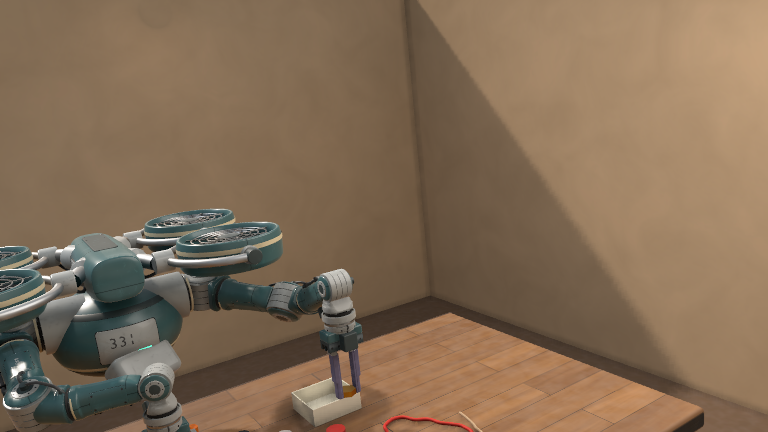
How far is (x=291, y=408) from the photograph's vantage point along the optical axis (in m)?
1.56

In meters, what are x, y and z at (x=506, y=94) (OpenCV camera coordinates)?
(0.722, -0.716, 3.646)

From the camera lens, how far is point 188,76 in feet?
11.67

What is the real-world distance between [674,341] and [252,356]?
242.8 centimetres

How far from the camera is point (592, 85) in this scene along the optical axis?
3.13 meters

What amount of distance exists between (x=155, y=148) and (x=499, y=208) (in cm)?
208.2

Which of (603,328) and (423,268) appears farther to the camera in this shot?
(423,268)

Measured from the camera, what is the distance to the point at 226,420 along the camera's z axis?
5.033ft

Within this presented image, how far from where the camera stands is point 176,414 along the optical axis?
1.15 meters

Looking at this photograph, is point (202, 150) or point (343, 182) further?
point (343, 182)

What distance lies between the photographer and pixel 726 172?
8.686ft

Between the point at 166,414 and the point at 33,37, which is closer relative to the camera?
the point at 166,414

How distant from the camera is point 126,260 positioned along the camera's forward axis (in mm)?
1284

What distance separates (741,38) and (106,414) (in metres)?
3.53

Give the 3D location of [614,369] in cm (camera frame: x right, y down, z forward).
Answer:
(121.0, 80.6, 324.6)

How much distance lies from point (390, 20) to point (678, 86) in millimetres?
2107

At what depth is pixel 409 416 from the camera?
146.5cm

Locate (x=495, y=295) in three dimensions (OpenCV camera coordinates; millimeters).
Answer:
(734, 524, 4072)

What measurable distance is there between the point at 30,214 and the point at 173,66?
1097mm

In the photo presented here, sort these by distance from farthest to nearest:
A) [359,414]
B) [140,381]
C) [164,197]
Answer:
[164,197] → [359,414] → [140,381]

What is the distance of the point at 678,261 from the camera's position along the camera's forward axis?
2916 millimetres

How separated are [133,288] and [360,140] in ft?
9.93

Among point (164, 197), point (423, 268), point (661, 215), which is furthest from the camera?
point (423, 268)
